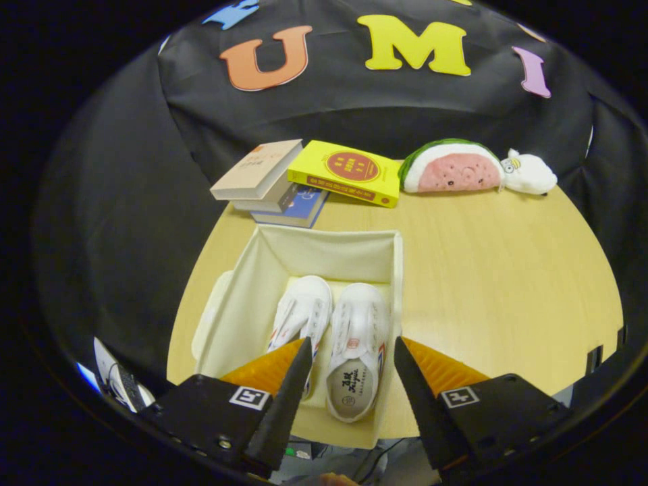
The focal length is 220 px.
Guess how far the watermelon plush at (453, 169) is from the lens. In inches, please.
Approximately 16.3 inches
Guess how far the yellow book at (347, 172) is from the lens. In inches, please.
Approximately 18.9 inches
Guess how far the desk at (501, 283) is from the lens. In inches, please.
Approximately 11.7 inches
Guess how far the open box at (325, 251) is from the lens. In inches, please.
Approximately 11.0 inches
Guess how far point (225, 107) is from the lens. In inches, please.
Approximately 22.8 inches
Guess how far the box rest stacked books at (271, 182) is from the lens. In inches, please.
Approximately 18.9 inches
